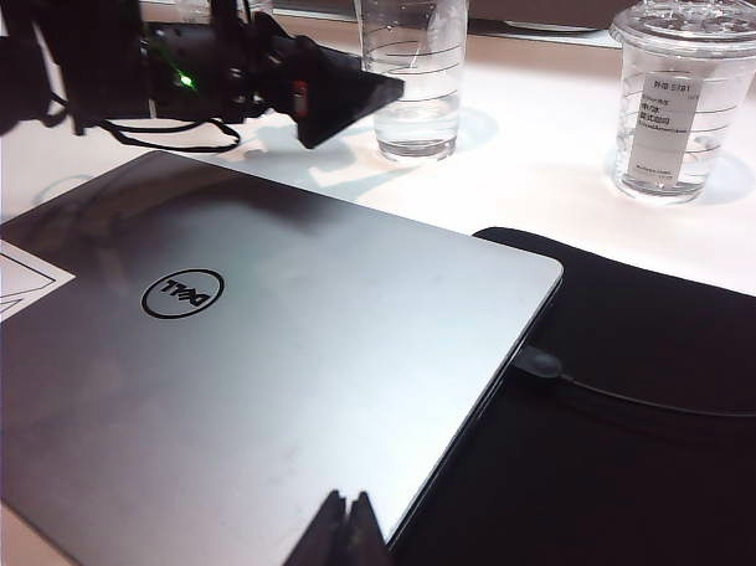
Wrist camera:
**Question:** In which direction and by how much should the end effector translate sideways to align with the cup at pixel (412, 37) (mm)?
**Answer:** right 7

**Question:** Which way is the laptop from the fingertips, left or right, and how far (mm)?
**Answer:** left 64

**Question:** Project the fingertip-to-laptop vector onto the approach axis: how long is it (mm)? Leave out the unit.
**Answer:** 144

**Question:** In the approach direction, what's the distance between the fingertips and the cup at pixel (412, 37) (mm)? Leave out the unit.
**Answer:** 354

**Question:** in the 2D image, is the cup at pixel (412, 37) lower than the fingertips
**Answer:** no

